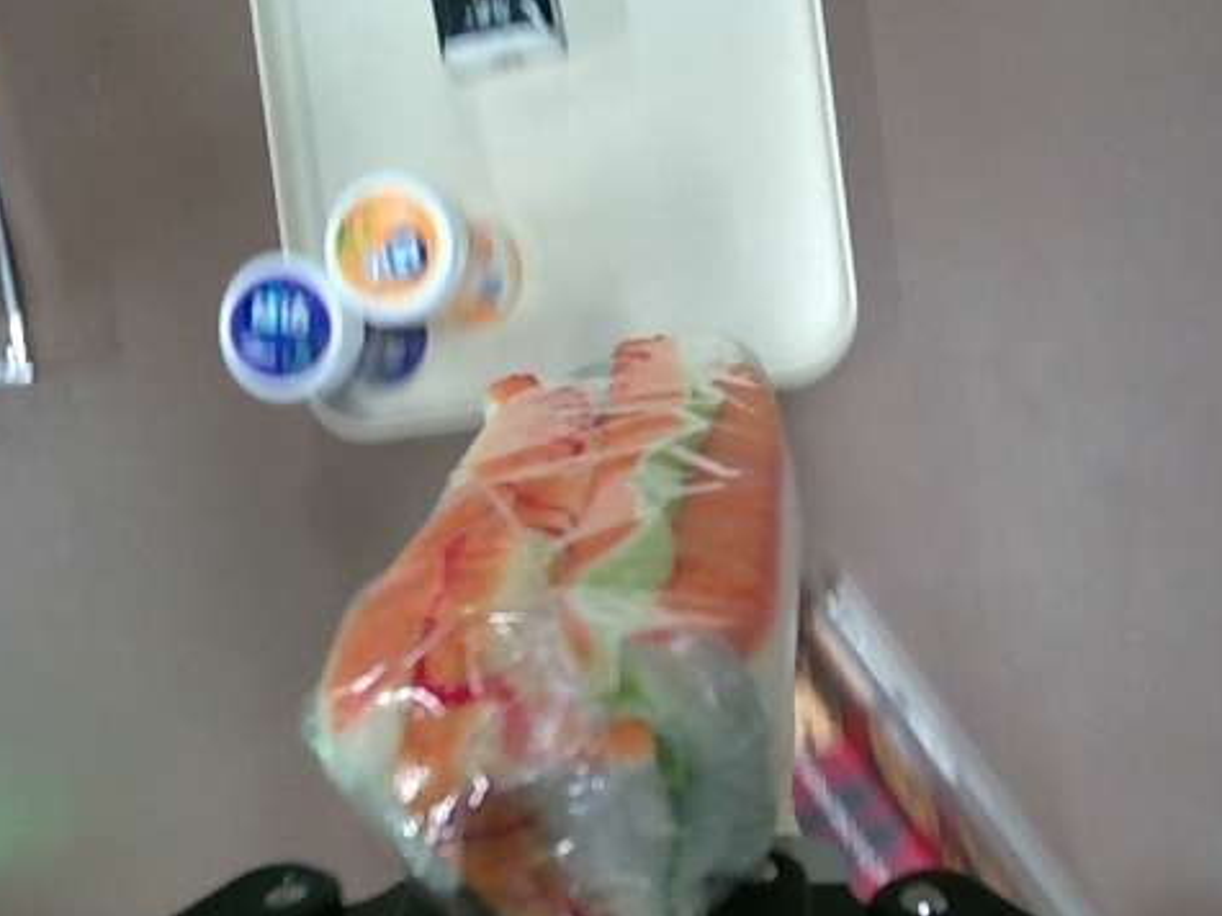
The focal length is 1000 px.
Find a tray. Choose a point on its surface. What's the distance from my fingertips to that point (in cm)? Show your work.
Where the fingertips would meet: pixel (661, 787), depth: about 15.5 cm
Tray: pixel (657, 163), depth: about 45.2 cm
Forward = object depth - fingertip depth = 45.2 - 15.5 = 29.7 cm
Right of the fingertips: about -2.1 cm
Down from the fingertips: about -18.3 cm
Straight-line distance = sqrt(forward^2 + right^2 + down^2) = sqrt(29.7^2 + (-2.1)^2 + (-18.3)^2) = 34.9 cm
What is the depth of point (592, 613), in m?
0.110
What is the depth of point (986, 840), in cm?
44.7
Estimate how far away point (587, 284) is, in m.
0.460
